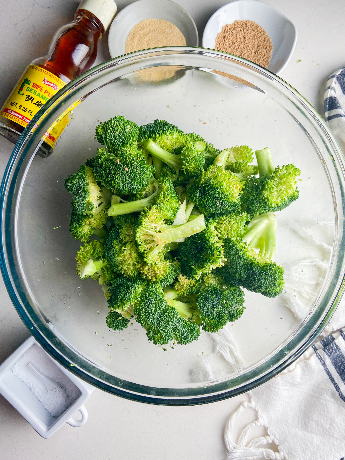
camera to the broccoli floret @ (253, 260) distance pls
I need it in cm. 35.6
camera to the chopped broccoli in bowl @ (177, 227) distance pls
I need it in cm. 34.1
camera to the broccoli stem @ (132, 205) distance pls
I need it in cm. 34.8
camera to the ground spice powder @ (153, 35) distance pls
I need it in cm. 45.0
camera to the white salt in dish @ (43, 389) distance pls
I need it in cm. 44.1
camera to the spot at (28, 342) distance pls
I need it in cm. 43.2
